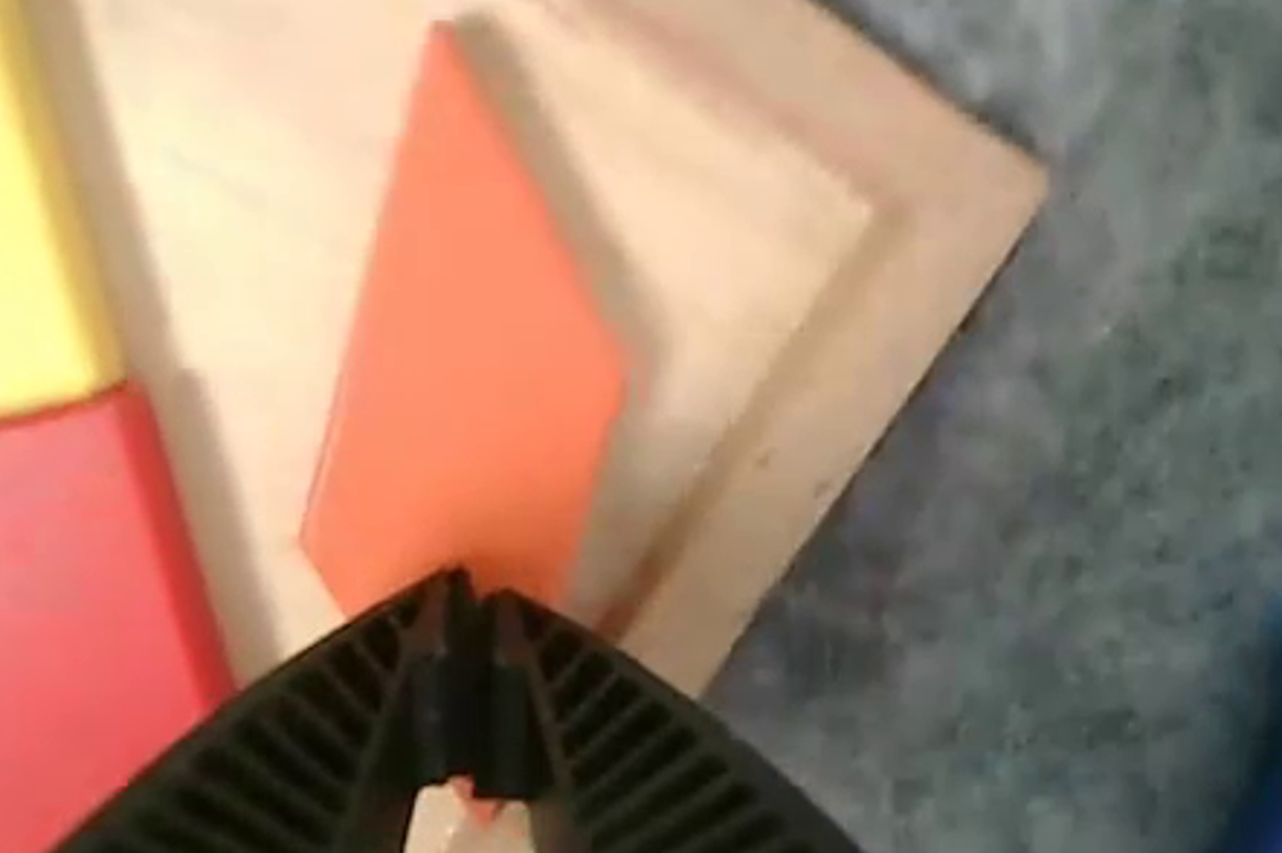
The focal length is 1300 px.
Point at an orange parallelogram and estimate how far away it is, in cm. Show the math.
Location: (474, 369)
Opposite edges: (359, 309), (626, 378)
Apparent size = sqrt((626 - 359)**2 + (378 - 309)**2) = 276 px
True size ~ 2.6 cm
Distance from the camera = focal length * true size / apparent size = 1300 * 2.6 / 276 = 12.2 cm
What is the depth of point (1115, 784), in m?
0.139
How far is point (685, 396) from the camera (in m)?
0.125
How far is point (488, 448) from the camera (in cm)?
12.5
